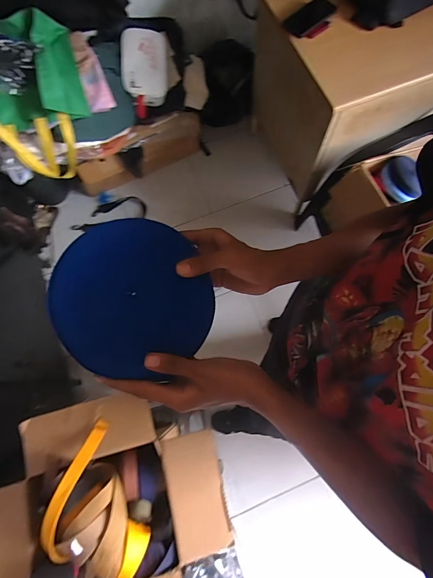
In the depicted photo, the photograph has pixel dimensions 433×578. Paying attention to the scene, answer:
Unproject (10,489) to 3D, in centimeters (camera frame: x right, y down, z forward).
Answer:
(-42.2, 40.5, 73.6)

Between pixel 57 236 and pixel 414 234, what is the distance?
1623 mm

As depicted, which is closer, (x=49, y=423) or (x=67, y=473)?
(x=67, y=473)

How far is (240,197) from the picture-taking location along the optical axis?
1.636 m

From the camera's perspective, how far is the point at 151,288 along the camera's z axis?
1.170 feet

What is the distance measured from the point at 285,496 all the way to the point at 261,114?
1625mm

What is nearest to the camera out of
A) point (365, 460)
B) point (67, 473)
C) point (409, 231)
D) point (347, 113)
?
point (409, 231)

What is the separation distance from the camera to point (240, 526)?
1264 millimetres

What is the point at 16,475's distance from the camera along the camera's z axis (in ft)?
3.251

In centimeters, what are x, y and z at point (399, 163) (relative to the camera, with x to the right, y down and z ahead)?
(57.0, -39.4, 96.4)

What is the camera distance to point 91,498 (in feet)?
2.136

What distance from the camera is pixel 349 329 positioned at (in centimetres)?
39.7

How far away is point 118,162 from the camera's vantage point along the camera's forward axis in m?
1.411

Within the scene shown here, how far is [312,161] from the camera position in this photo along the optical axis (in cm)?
126.3

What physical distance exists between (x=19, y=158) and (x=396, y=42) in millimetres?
1280

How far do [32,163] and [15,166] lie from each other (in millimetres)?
54

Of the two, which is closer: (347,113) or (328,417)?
(328,417)

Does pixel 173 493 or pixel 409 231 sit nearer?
pixel 409 231

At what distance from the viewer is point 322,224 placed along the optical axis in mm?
1235

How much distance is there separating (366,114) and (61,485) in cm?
122.6

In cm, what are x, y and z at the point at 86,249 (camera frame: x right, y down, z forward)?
(-13.0, -4.2, 33.4)

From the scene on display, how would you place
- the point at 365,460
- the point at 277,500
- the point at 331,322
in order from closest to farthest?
1. the point at 365,460
2. the point at 331,322
3. the point at 277,500

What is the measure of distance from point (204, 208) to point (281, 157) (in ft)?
1.526
